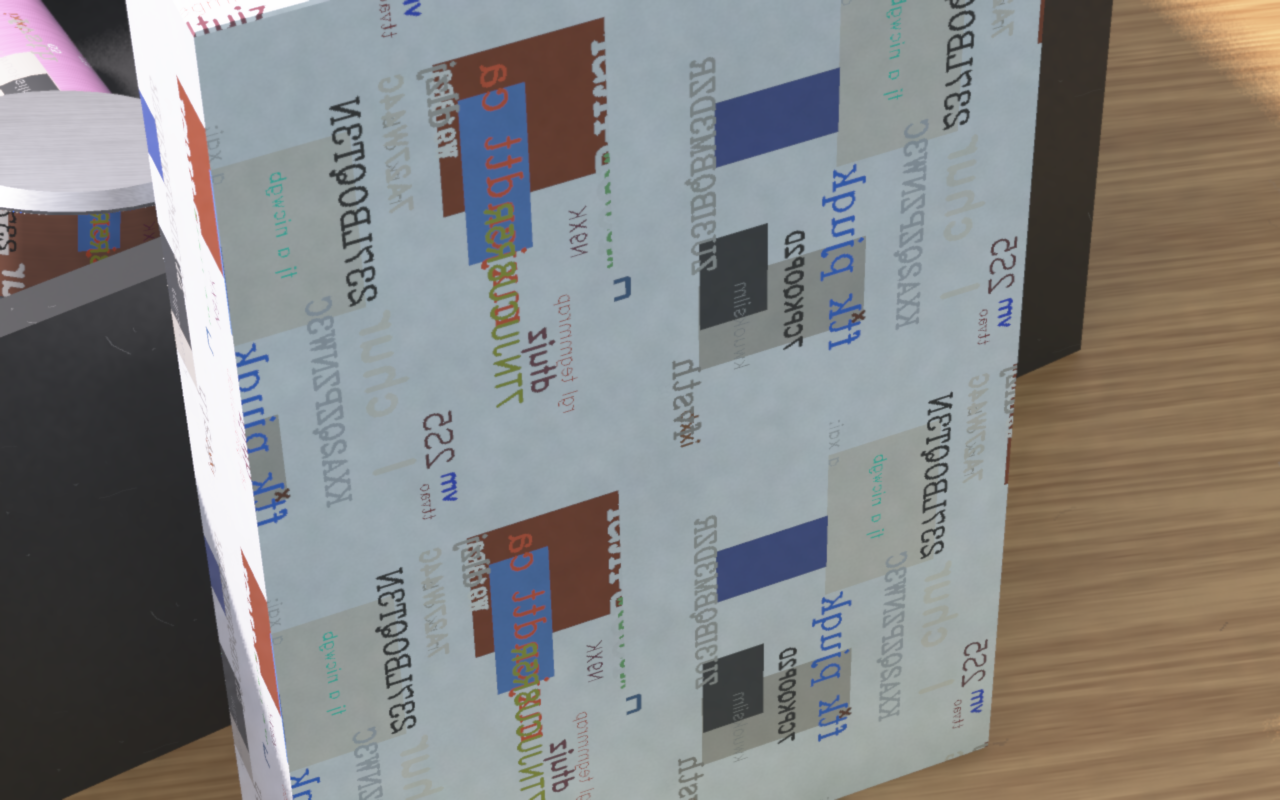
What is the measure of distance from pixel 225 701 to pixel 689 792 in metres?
0.136

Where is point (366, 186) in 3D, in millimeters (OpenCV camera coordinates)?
(-58, -45, 785)

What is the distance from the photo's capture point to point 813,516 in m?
0.918

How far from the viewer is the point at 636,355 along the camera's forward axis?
2.800 feet

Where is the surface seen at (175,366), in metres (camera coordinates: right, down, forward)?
(-0.116, -0.008, 0.926)

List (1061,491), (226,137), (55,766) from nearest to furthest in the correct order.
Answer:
1. (226,137)
2. (55,766)
3. (1061,491)

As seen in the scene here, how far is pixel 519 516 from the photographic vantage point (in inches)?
34.41

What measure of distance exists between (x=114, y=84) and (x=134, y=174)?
0.722 feet

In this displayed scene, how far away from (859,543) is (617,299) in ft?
0.412

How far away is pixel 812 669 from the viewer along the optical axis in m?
0.959

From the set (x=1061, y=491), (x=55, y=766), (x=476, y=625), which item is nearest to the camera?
(x=476, y=625)

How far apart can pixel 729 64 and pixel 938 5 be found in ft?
0.165

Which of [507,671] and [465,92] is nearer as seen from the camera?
[465,92]

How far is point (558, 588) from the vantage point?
89.7cm

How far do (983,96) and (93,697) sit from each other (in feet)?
0.998

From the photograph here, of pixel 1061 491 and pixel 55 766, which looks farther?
pixel 1061 491

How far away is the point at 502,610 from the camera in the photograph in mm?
894

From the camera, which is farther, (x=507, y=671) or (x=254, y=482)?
(x=507, y=671)

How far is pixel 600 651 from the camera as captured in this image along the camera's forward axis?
91.9 centimetres

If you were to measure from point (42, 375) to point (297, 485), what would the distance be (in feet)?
0.325

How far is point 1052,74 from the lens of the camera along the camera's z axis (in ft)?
3.396

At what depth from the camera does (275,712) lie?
0.895 metres

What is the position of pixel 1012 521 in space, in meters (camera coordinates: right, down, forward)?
(0.108, 0.035, 1.074)
